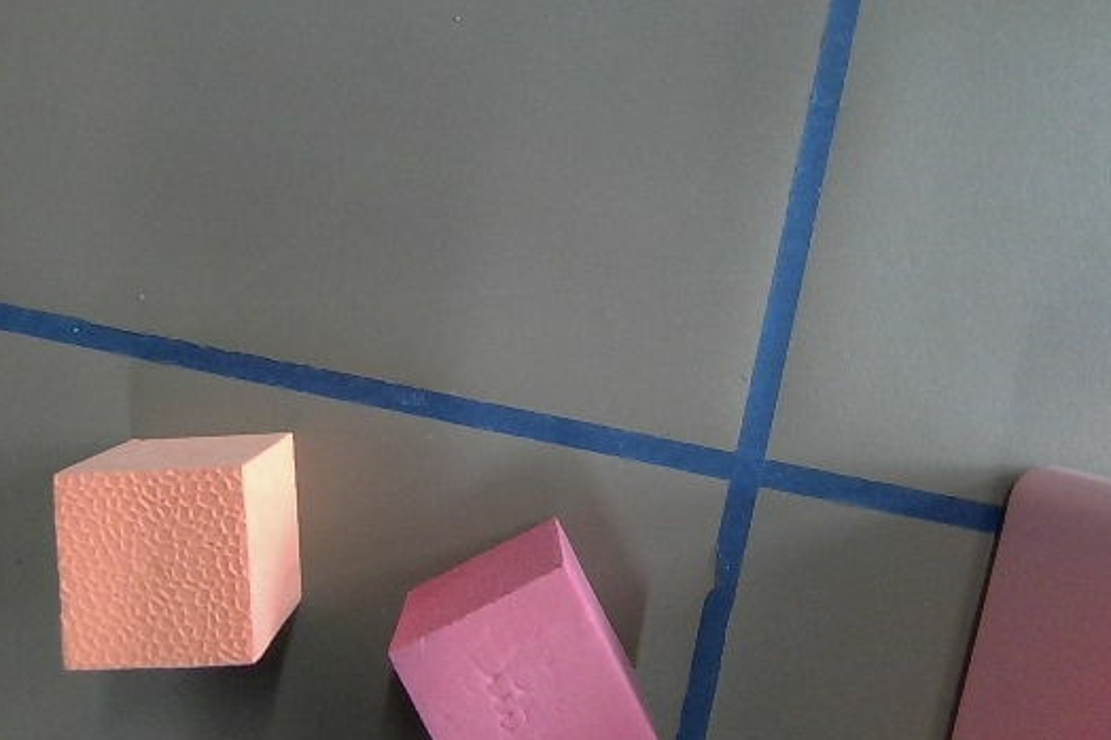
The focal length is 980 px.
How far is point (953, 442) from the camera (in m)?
0.34
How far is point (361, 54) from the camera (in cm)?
34.8
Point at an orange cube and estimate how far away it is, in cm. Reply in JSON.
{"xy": [179, 529], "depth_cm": 29.5}
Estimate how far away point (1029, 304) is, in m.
0.34
